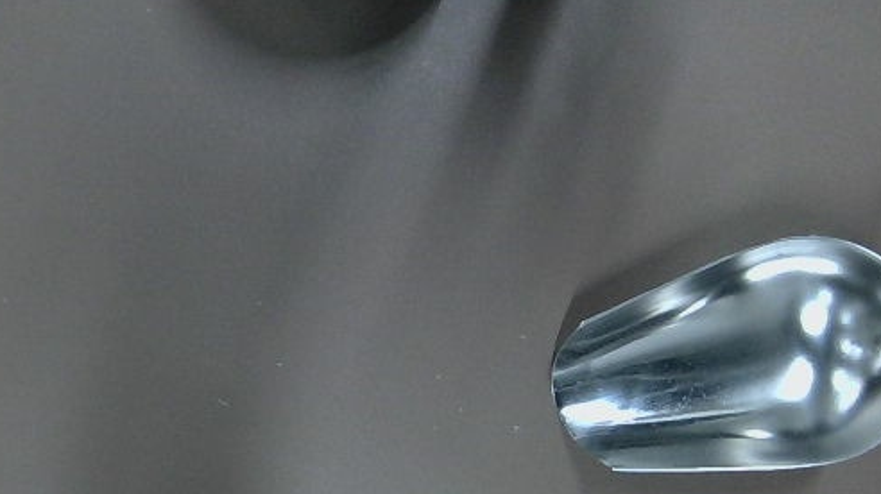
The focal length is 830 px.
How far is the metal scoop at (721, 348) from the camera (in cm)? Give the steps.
Real size ~ 9.2 cm
Edge pixels: (720, 260), (724, 469)
Apparent size = sqrt((724 - 720)**2 + (469 - 260)**2) = 209 px
Distance from the camera = focal length * real size / apparent size = 830 * 9.2 / 209 = 36.5 cm
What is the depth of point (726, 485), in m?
0.39
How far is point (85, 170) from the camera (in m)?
0.39
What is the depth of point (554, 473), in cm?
39.0
